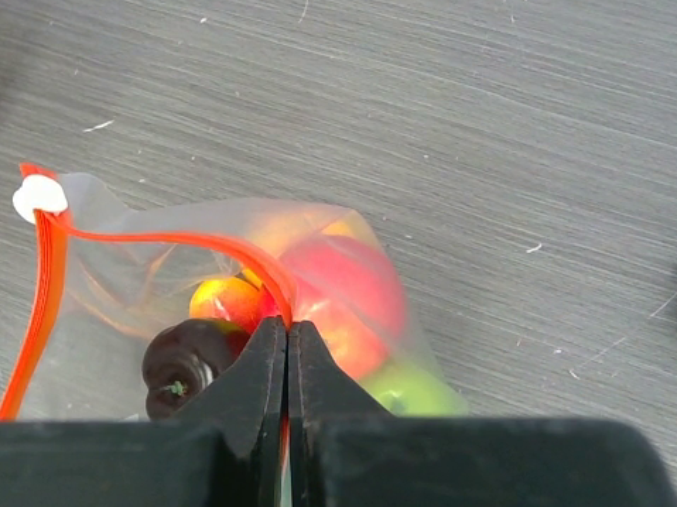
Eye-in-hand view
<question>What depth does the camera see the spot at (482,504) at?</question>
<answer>approx. 3.2 cm</answer>
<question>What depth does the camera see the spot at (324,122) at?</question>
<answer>approx. 42.7 cm</answer>
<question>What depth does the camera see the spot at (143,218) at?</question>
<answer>approx. 40.4 cm</answer>
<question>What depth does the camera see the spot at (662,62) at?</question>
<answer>approx. 44.1 cm</answer>
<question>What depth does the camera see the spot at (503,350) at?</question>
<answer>approx. 38.2 cm</answer>
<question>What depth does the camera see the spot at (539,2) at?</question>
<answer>approx. 45.6 cm</answer>
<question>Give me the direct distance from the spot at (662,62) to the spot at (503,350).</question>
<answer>approx. 25.7 cm</answer>
